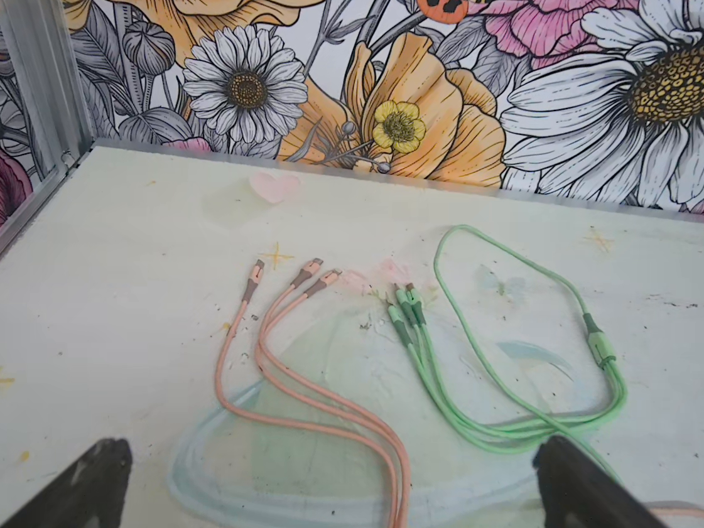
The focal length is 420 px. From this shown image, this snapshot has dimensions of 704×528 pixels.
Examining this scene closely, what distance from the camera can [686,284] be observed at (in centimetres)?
41.8

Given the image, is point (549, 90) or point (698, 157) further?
point (698, 157)

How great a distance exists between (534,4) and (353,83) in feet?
0.597

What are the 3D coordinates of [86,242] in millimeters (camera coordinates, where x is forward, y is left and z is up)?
(329, 212, 17)

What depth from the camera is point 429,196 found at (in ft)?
1.481

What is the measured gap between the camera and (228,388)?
271 mm

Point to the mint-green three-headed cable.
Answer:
(598, 347)

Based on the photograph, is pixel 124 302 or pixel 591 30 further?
pixel 591 30

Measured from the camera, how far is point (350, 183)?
0.442 m

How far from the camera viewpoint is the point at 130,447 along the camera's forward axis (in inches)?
9.38

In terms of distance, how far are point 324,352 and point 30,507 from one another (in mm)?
229

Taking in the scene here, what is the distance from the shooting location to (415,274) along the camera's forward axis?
367mm

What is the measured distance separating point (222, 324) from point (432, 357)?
0.490ft

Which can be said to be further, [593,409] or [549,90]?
[549,90]

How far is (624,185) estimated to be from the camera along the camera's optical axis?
1.698ft

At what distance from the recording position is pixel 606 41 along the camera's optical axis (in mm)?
404

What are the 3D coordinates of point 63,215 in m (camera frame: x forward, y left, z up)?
(0.346, 0.244, 0.039)

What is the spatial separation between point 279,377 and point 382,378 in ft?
0.226
